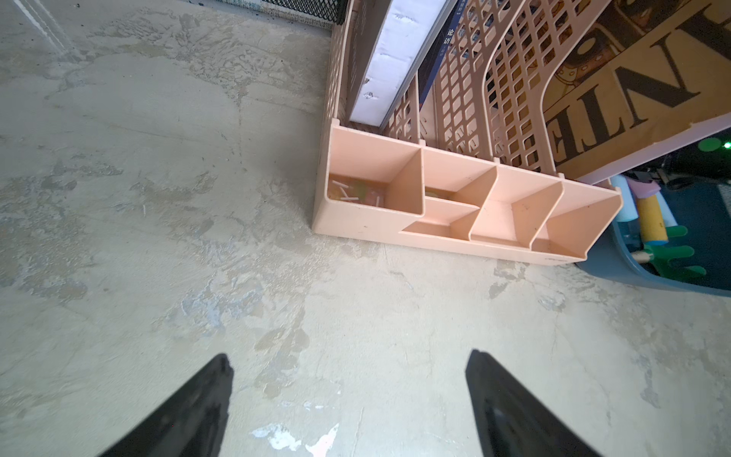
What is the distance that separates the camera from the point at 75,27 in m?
0.281

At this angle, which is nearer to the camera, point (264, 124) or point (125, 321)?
point (125, 321)

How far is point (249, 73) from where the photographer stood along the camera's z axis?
31.9cm

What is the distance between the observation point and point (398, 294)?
0.279 meters

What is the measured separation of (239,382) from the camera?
22.0 cm

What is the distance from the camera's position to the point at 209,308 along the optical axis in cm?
23.1

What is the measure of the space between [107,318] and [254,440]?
154 millimetres

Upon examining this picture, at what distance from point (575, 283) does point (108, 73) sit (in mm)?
612

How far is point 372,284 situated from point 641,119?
279 millimetres

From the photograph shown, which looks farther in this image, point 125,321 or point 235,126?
point 235,126

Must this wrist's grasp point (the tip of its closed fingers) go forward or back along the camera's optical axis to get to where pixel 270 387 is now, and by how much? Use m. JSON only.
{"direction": "forward", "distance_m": 0.129}

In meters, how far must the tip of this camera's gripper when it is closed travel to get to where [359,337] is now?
0.170

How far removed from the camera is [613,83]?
0.244 meters

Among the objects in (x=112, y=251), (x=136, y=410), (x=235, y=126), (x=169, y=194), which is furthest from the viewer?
(x=235, y=126)

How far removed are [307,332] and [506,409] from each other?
0.197m

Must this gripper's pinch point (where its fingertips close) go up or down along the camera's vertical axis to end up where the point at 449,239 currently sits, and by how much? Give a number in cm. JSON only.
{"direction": "up", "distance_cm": 3.3}

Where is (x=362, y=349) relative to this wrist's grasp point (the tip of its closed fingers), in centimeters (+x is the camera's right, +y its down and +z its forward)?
(0.8, 6.7, 15.7)

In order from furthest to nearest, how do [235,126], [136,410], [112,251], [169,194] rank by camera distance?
[235,126] → [169,194] → [112,251] → [136,410]

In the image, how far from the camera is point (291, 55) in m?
0.345

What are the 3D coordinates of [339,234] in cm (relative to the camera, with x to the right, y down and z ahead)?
(-1.5, 1.3, 27.1)

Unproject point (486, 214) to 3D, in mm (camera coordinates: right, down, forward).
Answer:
(154, -8, 299)

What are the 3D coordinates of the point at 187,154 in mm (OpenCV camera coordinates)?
(-174, -67, 269)

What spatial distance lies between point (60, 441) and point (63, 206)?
6.84 inches

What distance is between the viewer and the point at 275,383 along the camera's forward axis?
0.226 m

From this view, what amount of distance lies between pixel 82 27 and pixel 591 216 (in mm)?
609

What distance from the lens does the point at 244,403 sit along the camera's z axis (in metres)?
0.216

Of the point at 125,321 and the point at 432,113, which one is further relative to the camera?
the point at 432,113
